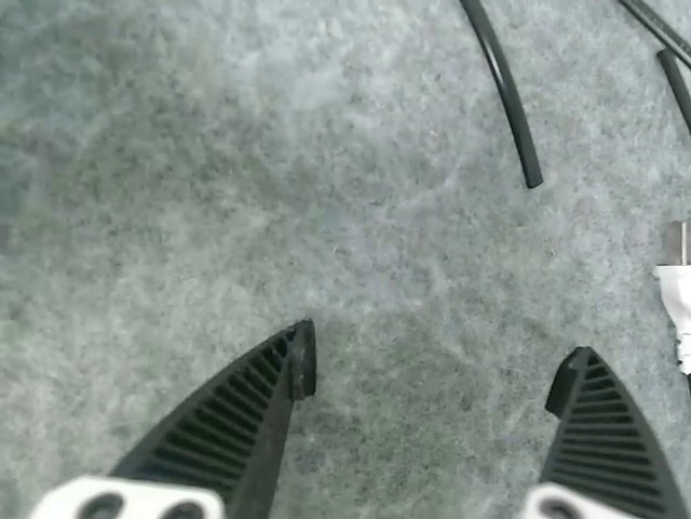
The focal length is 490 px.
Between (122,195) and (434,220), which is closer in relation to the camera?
(122,195)

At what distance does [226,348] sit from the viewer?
0.435 feet

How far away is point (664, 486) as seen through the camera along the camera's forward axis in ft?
0.26

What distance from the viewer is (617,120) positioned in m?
0.18

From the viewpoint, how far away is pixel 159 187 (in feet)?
0.43

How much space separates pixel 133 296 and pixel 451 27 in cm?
13.2

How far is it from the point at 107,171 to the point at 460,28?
0.12 meters

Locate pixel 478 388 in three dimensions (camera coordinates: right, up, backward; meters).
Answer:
(0.039, -0.040, -0.153)

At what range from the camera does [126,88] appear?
0.13 meters

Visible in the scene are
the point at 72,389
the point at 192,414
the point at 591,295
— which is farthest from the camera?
the point at 591,295

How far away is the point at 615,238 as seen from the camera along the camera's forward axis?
175mm

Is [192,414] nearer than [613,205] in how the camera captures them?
Yes

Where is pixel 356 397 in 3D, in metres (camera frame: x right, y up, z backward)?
(0.000, -0.040, -0.142)

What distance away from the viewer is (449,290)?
15.4 cm

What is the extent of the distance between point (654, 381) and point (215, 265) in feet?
0.51

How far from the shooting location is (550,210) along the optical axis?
0.553 ft

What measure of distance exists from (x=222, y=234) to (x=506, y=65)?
4.36 inches

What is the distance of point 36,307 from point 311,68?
0.10 m

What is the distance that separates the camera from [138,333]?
127mm

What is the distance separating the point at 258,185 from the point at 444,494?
0.11 metres

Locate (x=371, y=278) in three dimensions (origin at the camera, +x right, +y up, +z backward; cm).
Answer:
(0.5, -0.6, -14.7)

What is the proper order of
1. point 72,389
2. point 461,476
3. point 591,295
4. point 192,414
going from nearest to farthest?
point 192,414 → point 72,389 → point 461,476 → point 591,295
